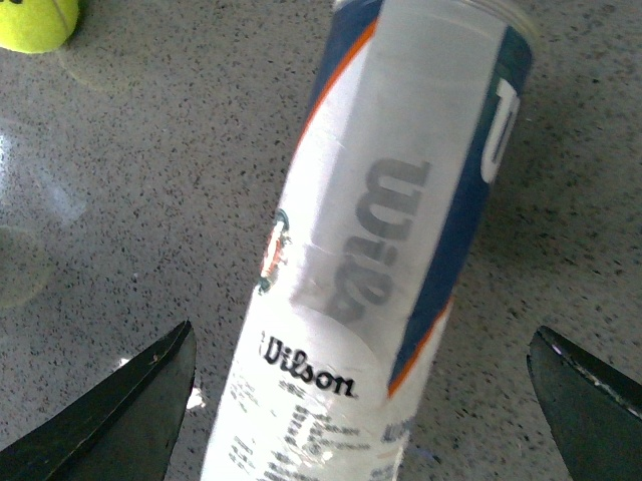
[request] gripper axis vs the can at x=413, y=107: inside 0.03 metres?
Options: Yes | No
[reply] No
[request] Starting from the current fingertip position, how should the arm move in the gripper frame to reach the yellow ball at x=34, y=25?
Options: 0.181 metres to the right; 0.065 metres down; 0.196 metres forward | 0.181 metres to the right; 0.065 metres up; 0.196 metres forward | 0.181 metres to the left; 0.065 metres down; 0.196 metres forward | 0.181 metres to the left; 0.065 metres up; 0.196 metres forward
[reply] 0.181 metres to the left; 0.065 metres up; 0.196 metres forward
[request] How far does the arm still need to advance before the fingertips are even with the can at x=413, y=107?
Options: 0.036 metres | 0.018 metres | 0.009 metres
[reply] 0.036 metres
